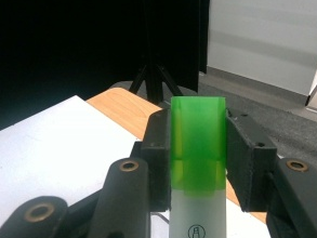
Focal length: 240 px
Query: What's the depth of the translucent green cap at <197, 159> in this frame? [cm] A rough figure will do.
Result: Depth: 9 centimeters.
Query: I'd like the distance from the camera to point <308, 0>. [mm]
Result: I'd estimate 1188 millimeters.
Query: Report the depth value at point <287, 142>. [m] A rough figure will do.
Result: 1.23 meters, roughly.
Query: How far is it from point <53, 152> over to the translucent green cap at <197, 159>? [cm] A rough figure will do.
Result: I'd say 33 centimeters.
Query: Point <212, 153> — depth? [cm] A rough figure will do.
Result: Its depth is about 9 centimeters.
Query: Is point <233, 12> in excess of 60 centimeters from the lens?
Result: yes
